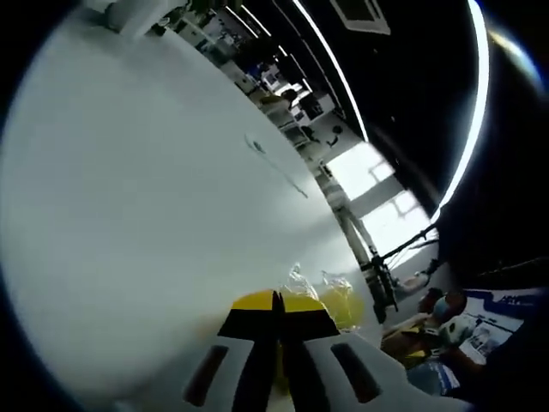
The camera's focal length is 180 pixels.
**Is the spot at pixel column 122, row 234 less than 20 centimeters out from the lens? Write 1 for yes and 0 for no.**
1

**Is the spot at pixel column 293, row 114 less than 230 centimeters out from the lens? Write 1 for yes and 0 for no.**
0

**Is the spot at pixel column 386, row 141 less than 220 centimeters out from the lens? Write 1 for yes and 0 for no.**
0

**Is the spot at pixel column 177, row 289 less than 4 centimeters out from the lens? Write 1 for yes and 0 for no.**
0

